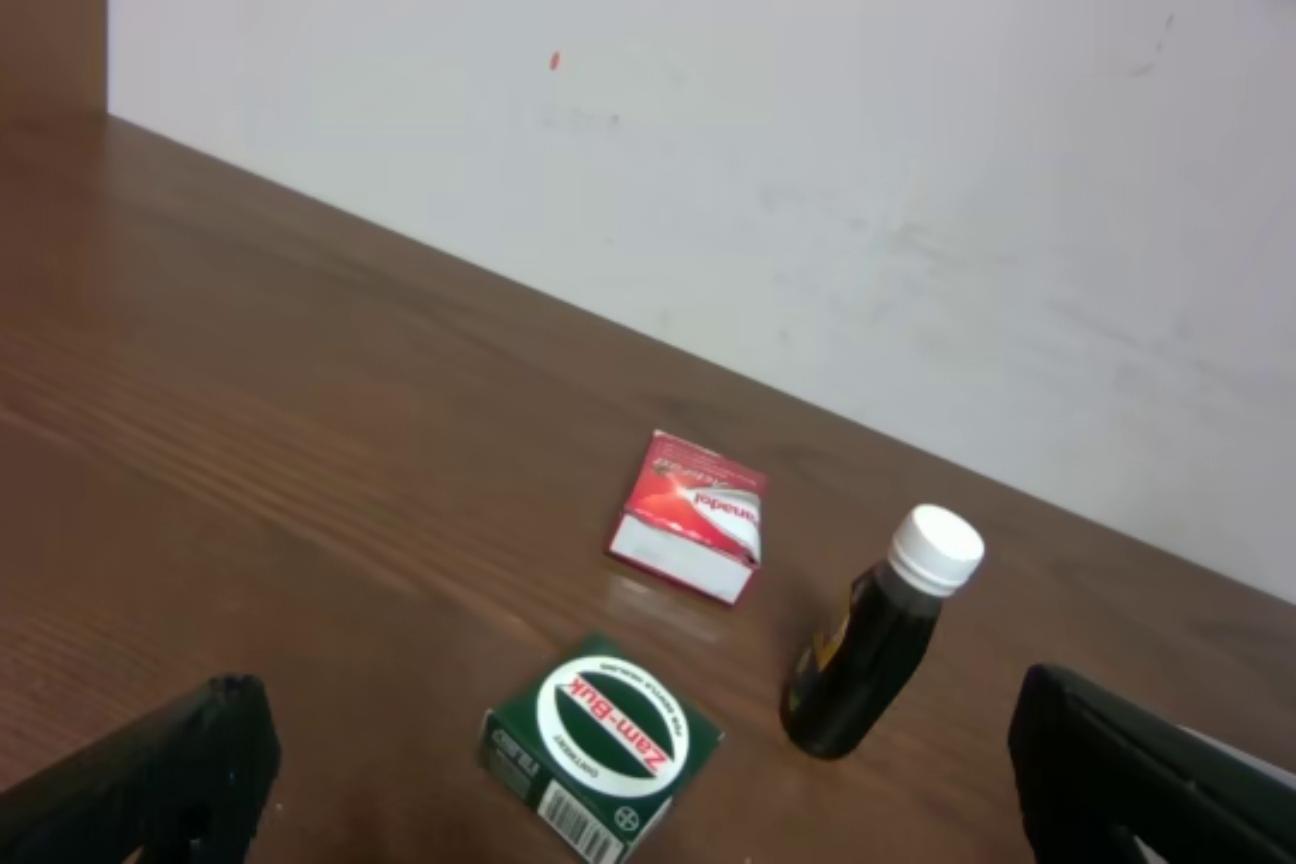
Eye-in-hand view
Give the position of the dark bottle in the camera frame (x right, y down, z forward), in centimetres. (8.8, 8.8, 29.9)
